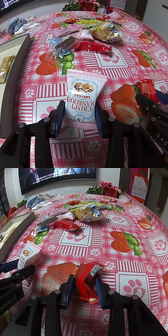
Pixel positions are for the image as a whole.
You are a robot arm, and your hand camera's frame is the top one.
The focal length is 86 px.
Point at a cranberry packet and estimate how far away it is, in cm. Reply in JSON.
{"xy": [84, 97], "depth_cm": 10.7}
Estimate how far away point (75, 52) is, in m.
0.197
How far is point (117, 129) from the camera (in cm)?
6.2
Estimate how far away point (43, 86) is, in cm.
14.5
